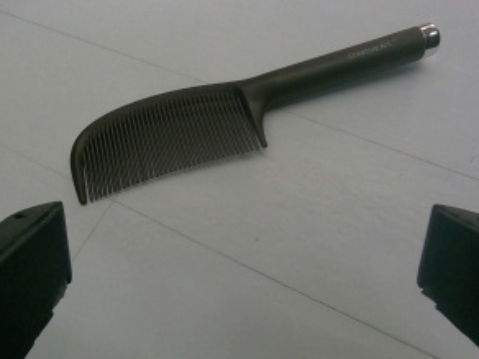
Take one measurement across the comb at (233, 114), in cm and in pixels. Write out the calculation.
Actual span ≈ 21.8 cm
Edge pixels: (71, 165), (431, 52)
Span in pixels = √((431 - 71)² + (165 - 52)²) = 377 px
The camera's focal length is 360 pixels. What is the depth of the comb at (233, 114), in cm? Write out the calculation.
Distance from the camera = focal length × actual span / span in pixels = 360 × 21.8 / 377 = 20.8 cm
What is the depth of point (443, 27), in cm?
22.7
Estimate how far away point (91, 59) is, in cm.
23.9
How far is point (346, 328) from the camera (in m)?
0.159
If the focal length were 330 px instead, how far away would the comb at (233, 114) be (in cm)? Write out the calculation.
Distance from the camera = focal length × actual span / span in pixels = 330 × 21.8 / 377 = 19.1 cm
